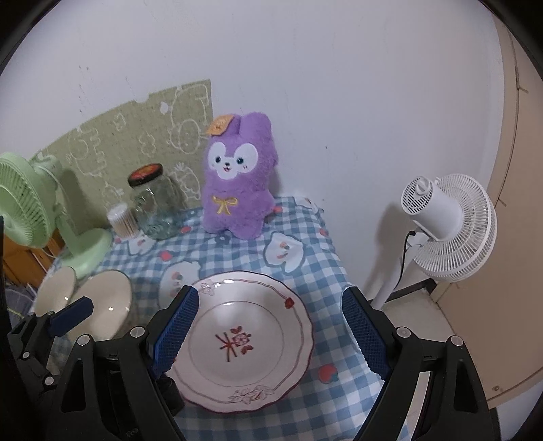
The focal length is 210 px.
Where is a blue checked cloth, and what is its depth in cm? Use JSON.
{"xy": [325, 282], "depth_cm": 28.0}
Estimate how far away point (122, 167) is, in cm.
35.9
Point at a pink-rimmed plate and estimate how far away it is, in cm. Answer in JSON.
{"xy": [246, 349], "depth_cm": 21.3}
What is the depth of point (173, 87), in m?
0.29
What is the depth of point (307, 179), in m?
0.46
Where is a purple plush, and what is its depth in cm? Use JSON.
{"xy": [240, 158], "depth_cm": 31.7}
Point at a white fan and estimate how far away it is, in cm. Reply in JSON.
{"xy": [447, 215], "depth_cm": 33.3}
